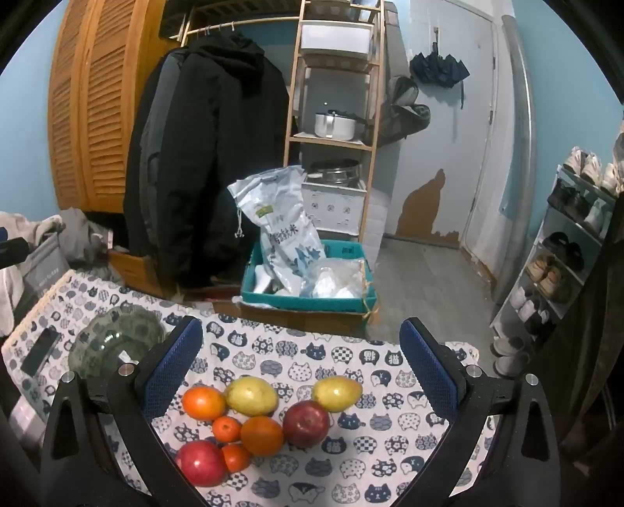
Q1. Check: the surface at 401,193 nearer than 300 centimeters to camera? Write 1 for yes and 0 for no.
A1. 1

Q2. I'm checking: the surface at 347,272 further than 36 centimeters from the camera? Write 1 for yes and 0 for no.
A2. 1

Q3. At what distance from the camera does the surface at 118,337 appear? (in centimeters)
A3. approx. 39.8 centimeters

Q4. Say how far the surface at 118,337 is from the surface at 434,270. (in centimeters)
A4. approx. 159.7 centimeters

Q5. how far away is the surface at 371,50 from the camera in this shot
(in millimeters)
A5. approx. 560 millimeters

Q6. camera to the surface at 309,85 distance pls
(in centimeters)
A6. approx. 86.7 centimeters

